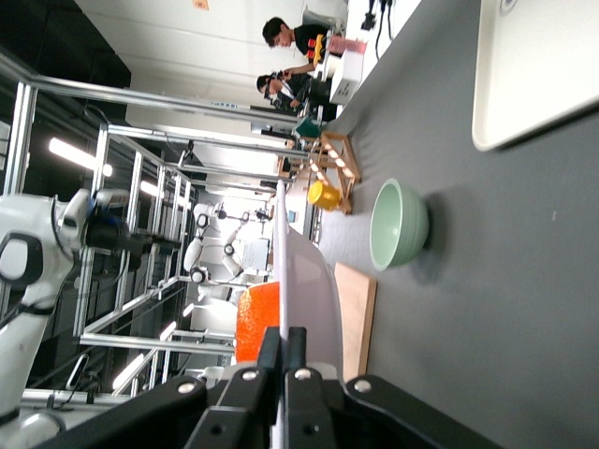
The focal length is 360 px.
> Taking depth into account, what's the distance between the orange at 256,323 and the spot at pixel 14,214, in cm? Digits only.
61.2
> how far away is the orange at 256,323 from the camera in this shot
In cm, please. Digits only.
19.9
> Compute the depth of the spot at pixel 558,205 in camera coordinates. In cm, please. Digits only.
29.2
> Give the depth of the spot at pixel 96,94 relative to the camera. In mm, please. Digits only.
1362
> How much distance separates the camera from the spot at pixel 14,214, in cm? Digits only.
60.0
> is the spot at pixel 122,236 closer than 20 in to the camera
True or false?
false
